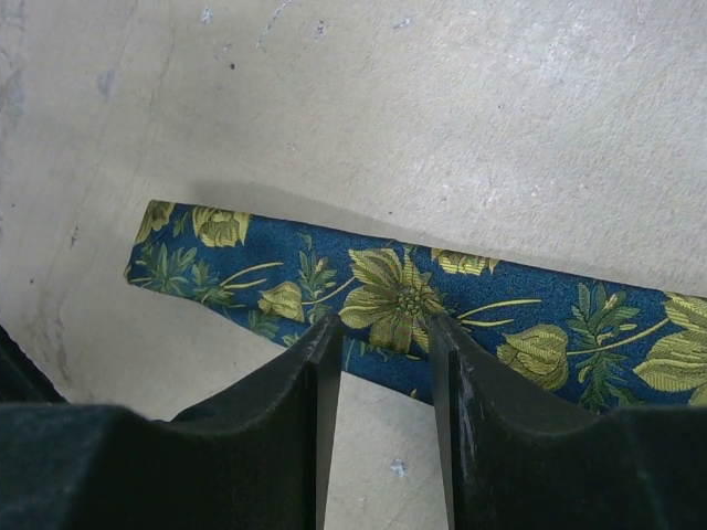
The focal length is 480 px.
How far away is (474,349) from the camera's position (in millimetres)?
107

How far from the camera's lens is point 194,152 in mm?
228

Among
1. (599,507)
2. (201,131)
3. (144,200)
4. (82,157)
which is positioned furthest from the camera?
(82,157)

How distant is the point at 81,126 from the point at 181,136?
0.095 m

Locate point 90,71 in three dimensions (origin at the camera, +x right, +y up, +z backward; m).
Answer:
(-0.149, 0.110, -0.284)

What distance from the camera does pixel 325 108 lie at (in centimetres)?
18.4

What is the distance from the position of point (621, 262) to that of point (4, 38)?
0.414m

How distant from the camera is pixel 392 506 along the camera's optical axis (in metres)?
0.163

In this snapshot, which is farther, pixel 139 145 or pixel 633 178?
pixel 139 145

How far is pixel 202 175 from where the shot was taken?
0.225 m

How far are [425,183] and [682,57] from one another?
78 millimetres

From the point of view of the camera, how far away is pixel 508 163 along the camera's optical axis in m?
0.143

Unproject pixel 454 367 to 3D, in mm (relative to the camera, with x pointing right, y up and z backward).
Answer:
(21, -21, -99)

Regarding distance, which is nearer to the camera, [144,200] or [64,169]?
[144,200]

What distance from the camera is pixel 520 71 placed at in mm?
141

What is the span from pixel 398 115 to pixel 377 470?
12.4 cm

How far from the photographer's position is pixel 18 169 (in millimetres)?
333
